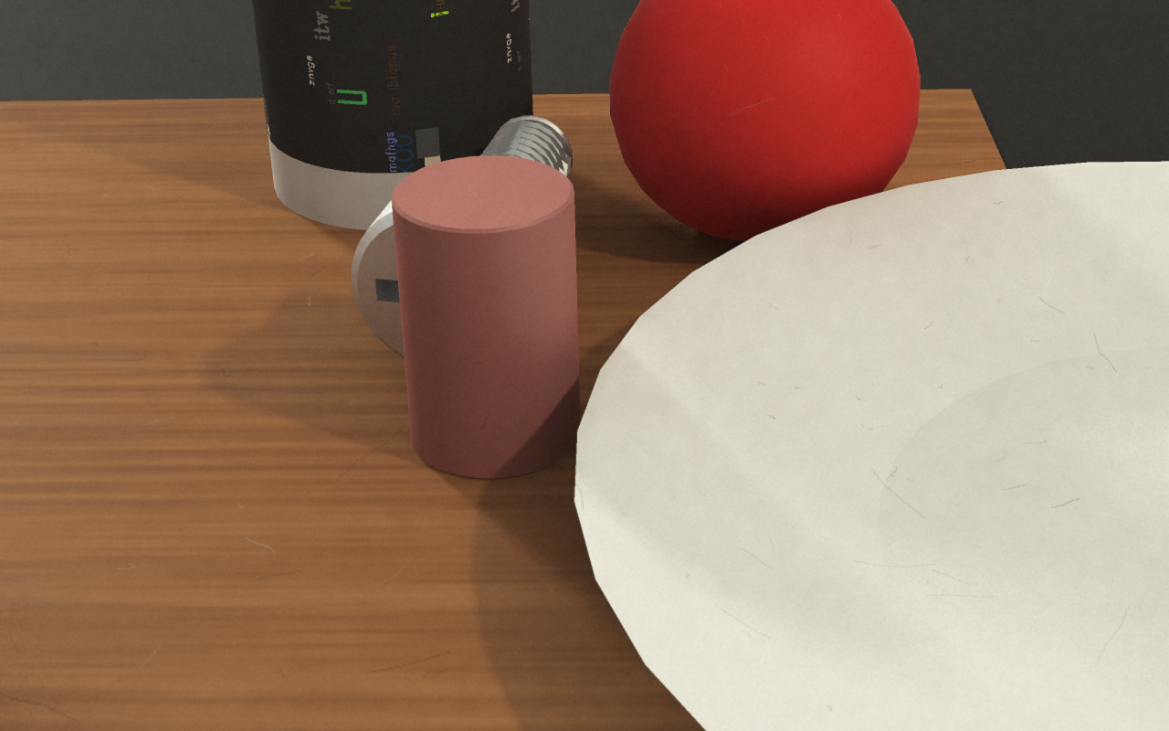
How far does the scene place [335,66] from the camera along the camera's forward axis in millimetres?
413

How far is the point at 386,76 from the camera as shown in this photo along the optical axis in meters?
0.413

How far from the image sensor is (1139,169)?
0.400 metres

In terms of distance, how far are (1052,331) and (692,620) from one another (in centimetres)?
13.5

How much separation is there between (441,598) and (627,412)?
46 millimetres

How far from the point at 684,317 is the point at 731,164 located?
0.053 meters

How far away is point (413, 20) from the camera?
407mm

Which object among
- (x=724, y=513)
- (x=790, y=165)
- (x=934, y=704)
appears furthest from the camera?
(x=790, y=165)

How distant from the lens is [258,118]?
49.6cm

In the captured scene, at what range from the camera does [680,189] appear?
0.398 meters

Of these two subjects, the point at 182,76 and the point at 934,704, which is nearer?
the point at 934,704

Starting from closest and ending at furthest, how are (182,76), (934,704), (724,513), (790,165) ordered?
(934,704) < (724,513) < (790,165) < (182,76)

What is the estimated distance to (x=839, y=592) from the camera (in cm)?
29.4

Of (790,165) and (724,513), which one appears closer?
(724,513)

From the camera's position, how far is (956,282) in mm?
376

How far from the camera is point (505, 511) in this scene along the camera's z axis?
329 mm

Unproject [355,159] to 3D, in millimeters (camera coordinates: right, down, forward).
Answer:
(-54, -48, 424)

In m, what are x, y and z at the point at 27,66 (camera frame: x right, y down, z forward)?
(-0.166, -0.089, 0.540)

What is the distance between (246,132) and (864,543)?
0.244 metres

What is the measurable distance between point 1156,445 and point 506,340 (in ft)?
0.402

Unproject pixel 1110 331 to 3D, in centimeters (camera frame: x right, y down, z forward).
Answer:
(10.8, -0.7, 37.0)

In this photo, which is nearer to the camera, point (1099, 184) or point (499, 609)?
point (499, 609)

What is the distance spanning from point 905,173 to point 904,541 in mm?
166
